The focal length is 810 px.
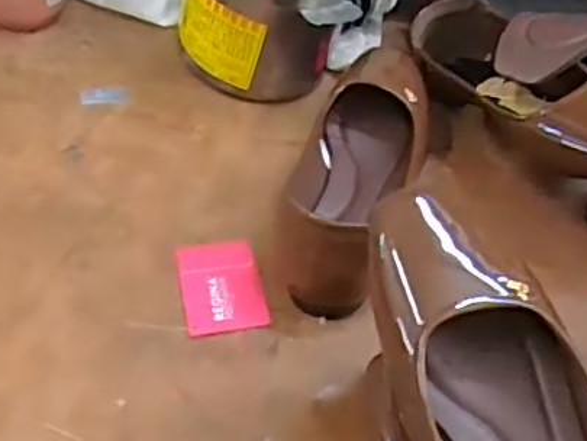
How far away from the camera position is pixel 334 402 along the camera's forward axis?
48.6 cm

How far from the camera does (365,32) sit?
0.739m

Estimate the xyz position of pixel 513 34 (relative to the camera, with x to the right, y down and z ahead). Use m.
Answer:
(0.170, -0.144, 0.622)

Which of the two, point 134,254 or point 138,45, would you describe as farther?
point 138,45

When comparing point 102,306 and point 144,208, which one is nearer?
point 102,306

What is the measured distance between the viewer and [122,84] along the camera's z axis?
66.9 centimetres

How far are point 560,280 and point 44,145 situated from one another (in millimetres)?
388

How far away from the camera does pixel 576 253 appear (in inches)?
22.49

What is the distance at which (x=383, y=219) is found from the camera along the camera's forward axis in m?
0.408

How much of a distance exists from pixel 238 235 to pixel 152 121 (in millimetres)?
137

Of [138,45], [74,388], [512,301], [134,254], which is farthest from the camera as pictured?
[138,45]

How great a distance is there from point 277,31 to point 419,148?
0.156 meters

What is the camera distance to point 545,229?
587 millimetres

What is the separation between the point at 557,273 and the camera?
1.814 ft

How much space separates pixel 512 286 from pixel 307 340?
0.167 metres

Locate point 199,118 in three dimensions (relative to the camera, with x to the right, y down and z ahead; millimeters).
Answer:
(-75, -82, 646)

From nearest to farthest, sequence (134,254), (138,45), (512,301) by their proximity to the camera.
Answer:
1. (512,301)
2. (134,254)
3. (138,45)

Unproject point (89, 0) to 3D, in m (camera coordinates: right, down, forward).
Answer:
(-0.186, -0.200, 0.734)

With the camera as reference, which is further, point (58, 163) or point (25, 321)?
point (58, 163)

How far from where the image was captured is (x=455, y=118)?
2.240ft

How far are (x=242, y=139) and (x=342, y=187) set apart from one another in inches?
3.78

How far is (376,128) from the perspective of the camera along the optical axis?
25.08 inches

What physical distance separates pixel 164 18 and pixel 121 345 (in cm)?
33.2
